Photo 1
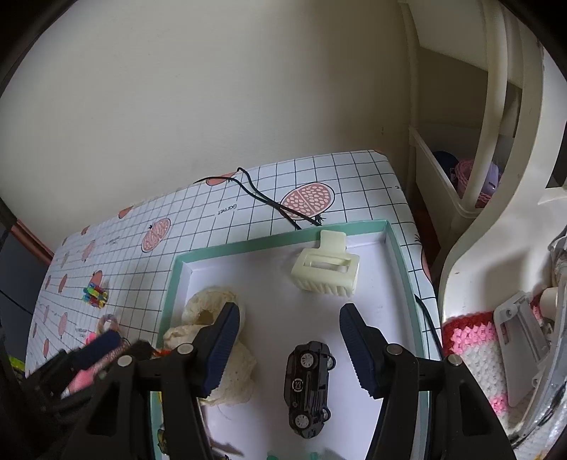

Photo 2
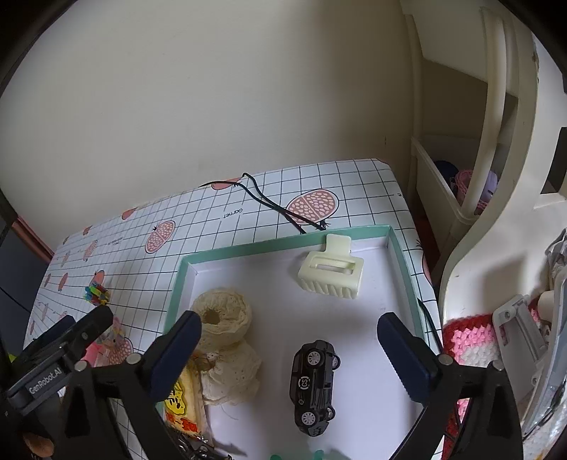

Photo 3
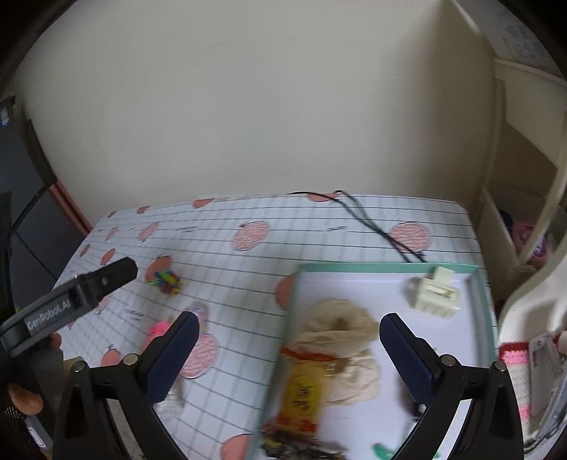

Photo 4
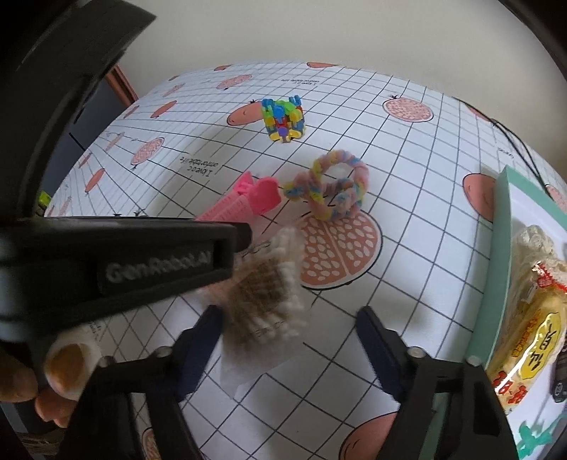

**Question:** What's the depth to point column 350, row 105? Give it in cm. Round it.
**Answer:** 21

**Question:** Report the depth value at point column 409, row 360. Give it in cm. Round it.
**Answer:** 7

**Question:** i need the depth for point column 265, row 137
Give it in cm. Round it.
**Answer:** 21

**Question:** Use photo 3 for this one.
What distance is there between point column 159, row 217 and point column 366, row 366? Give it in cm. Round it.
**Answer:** 58

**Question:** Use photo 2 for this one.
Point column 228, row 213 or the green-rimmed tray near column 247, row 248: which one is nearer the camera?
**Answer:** green-rimmed tray near column 247, row 248

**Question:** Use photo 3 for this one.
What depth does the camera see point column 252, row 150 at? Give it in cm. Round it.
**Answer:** 44

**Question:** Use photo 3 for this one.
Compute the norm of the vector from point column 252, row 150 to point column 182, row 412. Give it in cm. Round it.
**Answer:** 49

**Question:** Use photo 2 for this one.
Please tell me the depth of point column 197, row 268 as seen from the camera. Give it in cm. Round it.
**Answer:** 25

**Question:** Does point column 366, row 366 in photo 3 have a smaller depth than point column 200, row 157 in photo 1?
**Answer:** Yes

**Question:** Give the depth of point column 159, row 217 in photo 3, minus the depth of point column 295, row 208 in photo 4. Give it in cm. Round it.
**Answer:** 35

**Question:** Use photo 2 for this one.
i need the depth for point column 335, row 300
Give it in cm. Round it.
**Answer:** 19

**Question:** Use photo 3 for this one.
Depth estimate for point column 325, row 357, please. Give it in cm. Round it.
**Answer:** 17

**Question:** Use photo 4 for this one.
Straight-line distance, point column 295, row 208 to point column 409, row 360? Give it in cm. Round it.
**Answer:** 13

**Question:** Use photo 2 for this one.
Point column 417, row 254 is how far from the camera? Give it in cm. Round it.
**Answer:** 20

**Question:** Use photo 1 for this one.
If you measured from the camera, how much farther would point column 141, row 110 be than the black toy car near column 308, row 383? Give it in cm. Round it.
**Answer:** 17

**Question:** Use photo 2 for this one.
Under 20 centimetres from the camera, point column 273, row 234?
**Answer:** No

